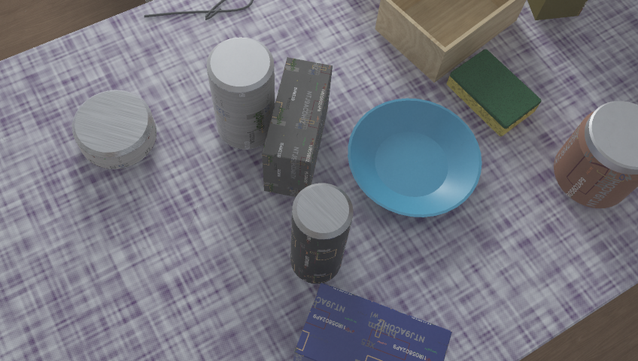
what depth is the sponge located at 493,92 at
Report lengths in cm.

The estimated depth of the sponge located at 493,92 from the camera is 76 centimetres.

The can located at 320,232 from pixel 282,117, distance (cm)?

Going straight from the can located at 320,232 to pixel 282,117 covers 15 centimetres.

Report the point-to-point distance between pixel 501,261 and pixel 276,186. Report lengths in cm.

Measured in 3D, the distance from pixel 501,261 to pixel 276,186 is 25 centimetres.

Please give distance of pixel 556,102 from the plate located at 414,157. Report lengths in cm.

Straight-line distance, pixel 556,102 to the plate located at 414,157: 19 centimetres.

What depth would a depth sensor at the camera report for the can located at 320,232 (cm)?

The picture puts the can located at 320,232 at a depth of 55 centimetres.

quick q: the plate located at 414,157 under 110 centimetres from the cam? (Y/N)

Y.

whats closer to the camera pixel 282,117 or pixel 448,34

Between pixel 448,34 and pixel 282,117, the nearer to the camera turns out to be pixel 282,117.

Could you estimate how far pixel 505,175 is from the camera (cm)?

In this image, the depth of pixel 505,175 is roughly 74 centimetres.

